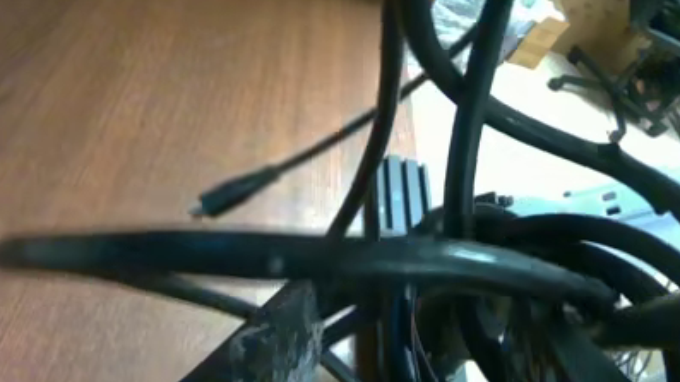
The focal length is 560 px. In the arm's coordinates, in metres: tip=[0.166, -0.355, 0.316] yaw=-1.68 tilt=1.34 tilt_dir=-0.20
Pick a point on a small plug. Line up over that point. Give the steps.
Small plug: pixel (233, 191)
Spot straight below the gripper: (416, 309)
Gap right in the picture ~ -0.044 m
Gap up in the picture ~ 0.275 m
Picture right, in the arm's axes = (cos(yaw), sin(yaw)) = (cos(-1.68), sin(-1.68)) = (-0.109, -0.994)
Picture up, in the arm's axes = (-sin(yaw), cos(yaw)) = (0.994, -0.109)
Move = gap right * picture right + gap up * picture up = -0.044 * (-0.109, -0.994) + 0.275 * (0.994, -0.109) = (0.278, 0.014) m
Goal = tip + move = (0.166, -0.355) + (0.278, 0.014) = (0.444, -0.341) m
Length of the move = sqrt(0.278**2 + 0.014**2) = 0.278 m
Lined up before the move (within 0.02 m)? 0.278 >= 0.02, so no
